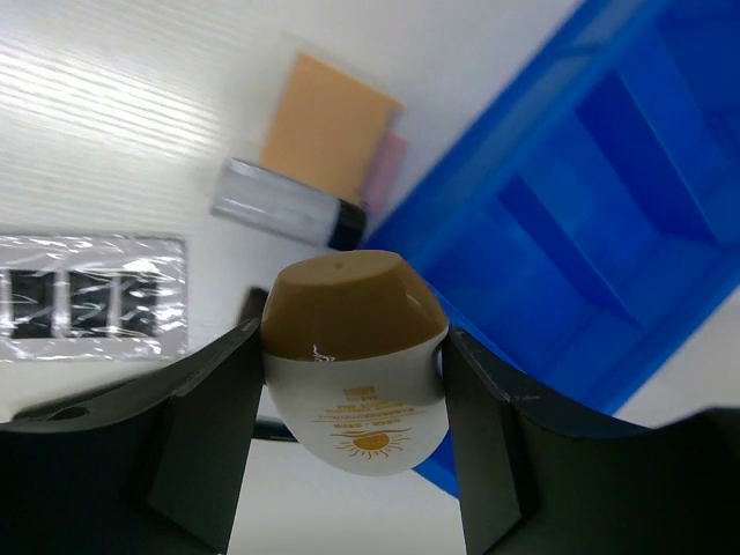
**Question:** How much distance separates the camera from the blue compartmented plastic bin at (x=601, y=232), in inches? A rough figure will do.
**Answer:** 14 in

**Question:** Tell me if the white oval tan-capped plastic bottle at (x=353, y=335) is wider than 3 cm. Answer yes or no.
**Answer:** yes

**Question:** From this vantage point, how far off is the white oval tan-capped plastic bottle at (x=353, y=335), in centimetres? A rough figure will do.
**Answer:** 12 cm

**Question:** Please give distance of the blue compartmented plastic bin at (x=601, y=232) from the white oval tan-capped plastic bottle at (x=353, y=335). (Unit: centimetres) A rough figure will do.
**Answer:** 31 cm

